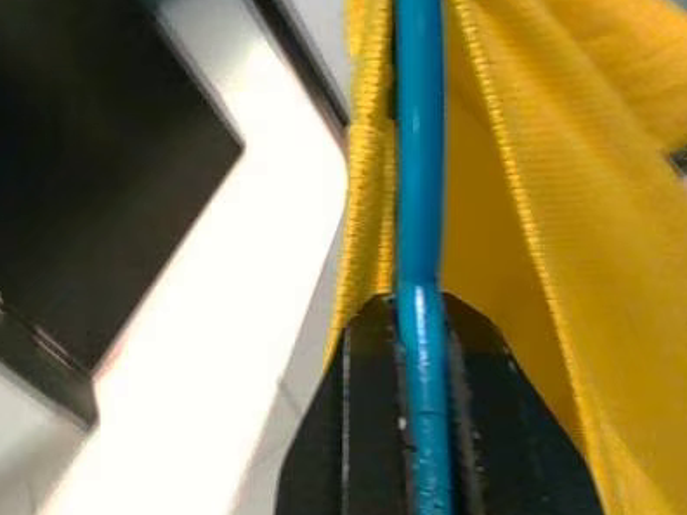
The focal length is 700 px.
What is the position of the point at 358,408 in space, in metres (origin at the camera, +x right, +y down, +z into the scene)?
(0.002, 0.016, 0.076)

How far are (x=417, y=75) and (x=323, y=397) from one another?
0.046 m

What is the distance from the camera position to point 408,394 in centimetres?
7.9

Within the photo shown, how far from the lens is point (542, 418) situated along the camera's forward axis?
7.8cm

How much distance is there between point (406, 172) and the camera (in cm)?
9.6

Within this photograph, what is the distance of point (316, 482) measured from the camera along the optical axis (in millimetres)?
71

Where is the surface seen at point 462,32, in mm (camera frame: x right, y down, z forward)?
(20, -38, 114)

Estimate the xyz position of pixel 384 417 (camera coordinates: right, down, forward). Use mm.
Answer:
(4, 17, 75)

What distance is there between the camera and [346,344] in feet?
0.284

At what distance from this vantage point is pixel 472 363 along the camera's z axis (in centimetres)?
8.4

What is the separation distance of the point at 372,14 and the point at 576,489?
0.072 meters

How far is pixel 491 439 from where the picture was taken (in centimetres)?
7.3

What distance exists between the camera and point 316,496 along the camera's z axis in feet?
0.227

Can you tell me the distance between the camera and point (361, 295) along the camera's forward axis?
0.354 feet
